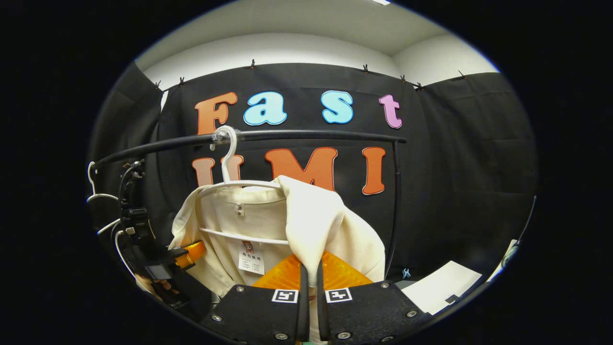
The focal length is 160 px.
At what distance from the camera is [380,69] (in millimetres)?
909

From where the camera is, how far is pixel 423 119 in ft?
3.03

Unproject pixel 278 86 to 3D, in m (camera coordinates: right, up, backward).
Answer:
(-0.172, 0.603, -0.749)

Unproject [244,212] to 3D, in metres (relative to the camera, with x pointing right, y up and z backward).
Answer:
(-0.090, -0.058, -0.199)

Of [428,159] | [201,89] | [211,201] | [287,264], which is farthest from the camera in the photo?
[428,159]

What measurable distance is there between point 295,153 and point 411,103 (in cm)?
106.3

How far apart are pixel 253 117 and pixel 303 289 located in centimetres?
84.8

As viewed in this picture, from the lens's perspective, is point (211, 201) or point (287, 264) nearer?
point (287, 264)

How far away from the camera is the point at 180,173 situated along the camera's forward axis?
70.8cm

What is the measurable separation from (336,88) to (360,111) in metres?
0.22

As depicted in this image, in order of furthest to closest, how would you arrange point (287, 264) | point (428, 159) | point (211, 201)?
point (428, 159) > point (211, 201) > point (287, 264)

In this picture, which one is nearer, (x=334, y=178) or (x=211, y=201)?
(x=211, y=201)

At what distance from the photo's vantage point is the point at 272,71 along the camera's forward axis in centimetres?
74.0

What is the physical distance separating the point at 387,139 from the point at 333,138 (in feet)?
0.56

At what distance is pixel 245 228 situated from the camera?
19.8 centimetres

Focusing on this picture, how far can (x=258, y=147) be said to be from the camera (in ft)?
2.43

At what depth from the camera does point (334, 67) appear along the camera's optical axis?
79.9 centimetres

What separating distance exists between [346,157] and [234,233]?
73.7cm

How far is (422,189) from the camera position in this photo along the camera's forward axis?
927mm

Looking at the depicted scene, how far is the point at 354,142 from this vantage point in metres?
0.83

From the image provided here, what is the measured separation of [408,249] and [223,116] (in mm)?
1742

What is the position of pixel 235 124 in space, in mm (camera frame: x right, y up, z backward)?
(-398, 320, -729)

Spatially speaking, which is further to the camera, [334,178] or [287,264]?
[334,178]
